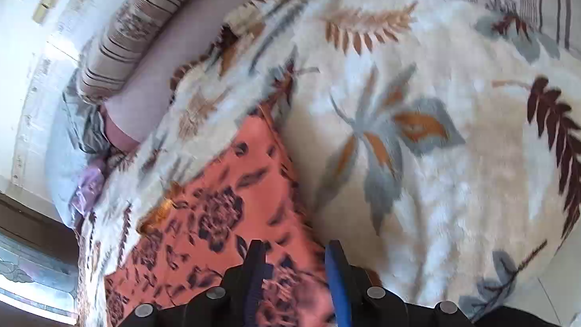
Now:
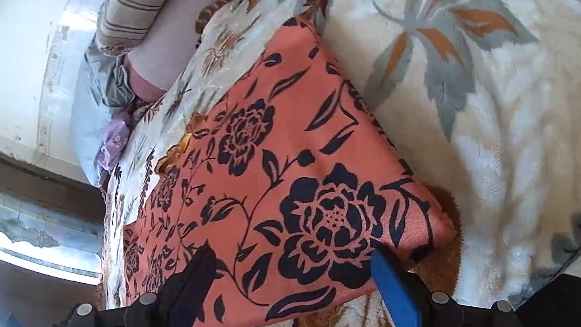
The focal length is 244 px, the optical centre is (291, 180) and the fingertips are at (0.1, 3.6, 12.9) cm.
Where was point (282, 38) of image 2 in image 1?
[248, 128]
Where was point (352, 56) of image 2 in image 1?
[310, 152]
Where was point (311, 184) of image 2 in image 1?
[269, 267]
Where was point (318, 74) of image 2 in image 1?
[274, 176]
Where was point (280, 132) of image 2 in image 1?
[248, 222]
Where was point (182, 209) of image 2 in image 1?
[168, 272]
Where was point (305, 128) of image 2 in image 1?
[266, 222]
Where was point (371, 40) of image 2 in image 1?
[327, 136]
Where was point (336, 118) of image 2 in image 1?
[285, 220]
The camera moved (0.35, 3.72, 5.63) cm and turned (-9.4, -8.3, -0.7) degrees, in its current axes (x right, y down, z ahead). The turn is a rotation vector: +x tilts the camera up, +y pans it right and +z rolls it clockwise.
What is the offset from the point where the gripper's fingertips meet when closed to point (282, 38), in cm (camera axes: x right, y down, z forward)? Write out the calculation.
Match in image 1: (248, 128)
Lens distortion: too large to triangulate
Estimated depth ~ 22.3 cm
Right of the camera ~ -1.0 cm
Down from the camera ~ -14.8 cm
From the fingertips = (right, down, depth) - fingertips = (-1.0, -14.8, 22.3) - (0.1, 3.6, 12.9) = (-1.1, -18.4, 9.4) cm
Between the fingers? no
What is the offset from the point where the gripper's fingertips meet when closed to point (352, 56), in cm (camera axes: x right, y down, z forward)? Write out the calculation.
Match in image 1: (310, 152)
Lens distortion: too large to triangulate
Estimated depth ~ 18.2 cm
Right of the camera ~ 5.1 cm
Down from the camera ~ -10.5 cm
From the fingertips = (right, down, depth) - fingertips = (5.1, -10.5, 18.2) - (0.1, 3.6, 12.9) = (5.0, -14.1, 5.3) cm
Between the fingers? no
